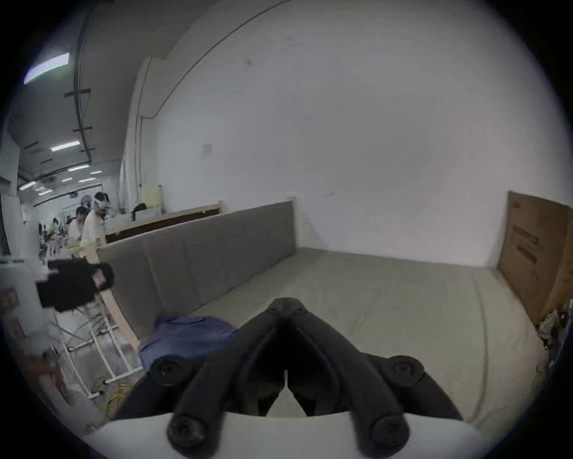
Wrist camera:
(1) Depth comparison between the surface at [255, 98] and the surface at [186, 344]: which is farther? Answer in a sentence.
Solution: As for the surface at [255, 98] and the surface at [186, 344], the farther away is the surface at [255, 98].
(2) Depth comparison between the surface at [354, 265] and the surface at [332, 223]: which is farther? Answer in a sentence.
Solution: As for the surface at [354, 265] and the surface at [332, 223], the farther away is the surface at [332, 223].
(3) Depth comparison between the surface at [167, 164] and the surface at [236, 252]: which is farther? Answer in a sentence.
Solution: As for the surface at [167, 164] and the surface at [236, 252], the farther away is the surface at [167, 164].
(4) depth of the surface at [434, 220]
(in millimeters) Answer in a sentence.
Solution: The camera is separated from the surface at [434, 220] by 727 mm.
